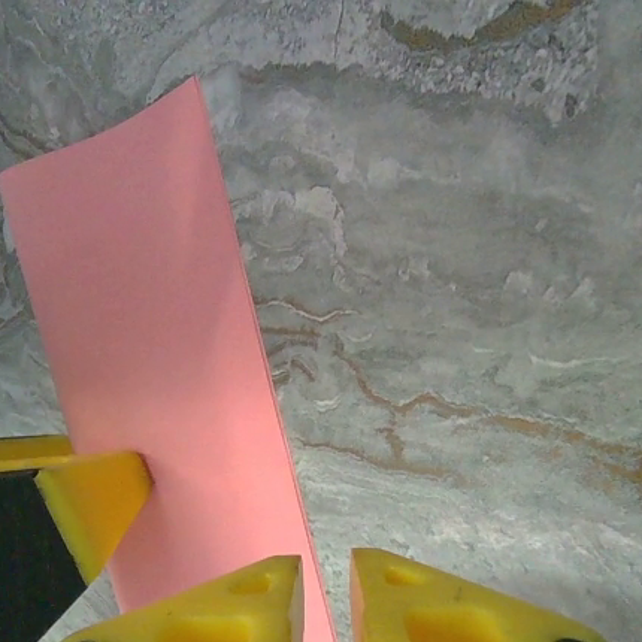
the pink sheet @ <118, 217> L/R of the gripper	left
wrist frame vert delta from the gripper axis to the pink sheet @ <118, 217> (centimetres)	up 3.4
forward distance from the gripper tips along the tool axis to the pink sheet @ <118, 217> (centimetres)	11.6
